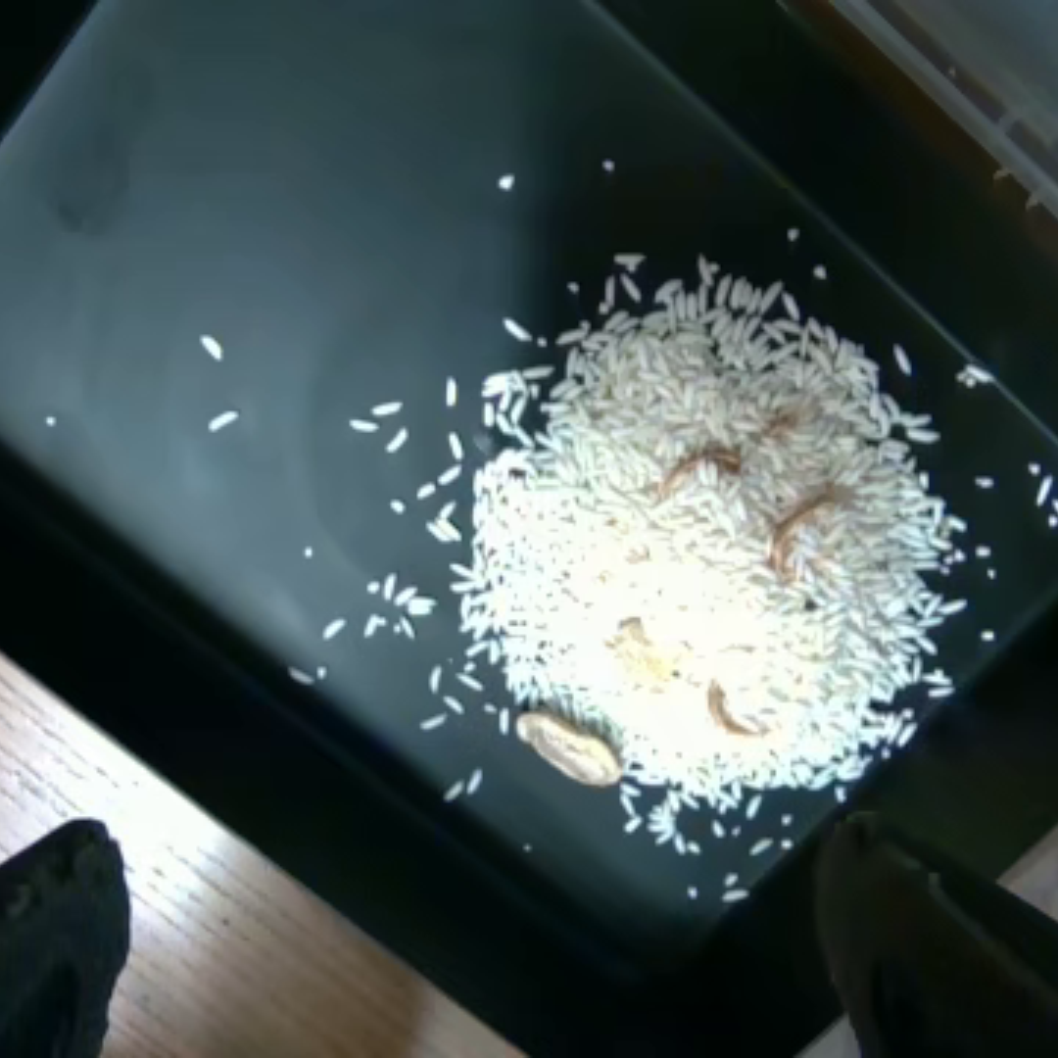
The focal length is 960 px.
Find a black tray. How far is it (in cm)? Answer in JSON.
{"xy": [233, 189], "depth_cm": 20.7}
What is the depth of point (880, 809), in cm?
23.0
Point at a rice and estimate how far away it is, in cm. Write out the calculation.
Position in the image: (715, 530)
Edges: (553, 390), (894, 731)
Size in the image = √((894 - 553)² + (731 - 390)²) = 482 px
Real size ≈ 11.6 cm
Depth = focal length × real size / size in the image = 960 × 11.6 / 482 = 23.1 cm
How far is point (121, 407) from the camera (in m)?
0.218
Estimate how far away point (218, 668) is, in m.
0.229
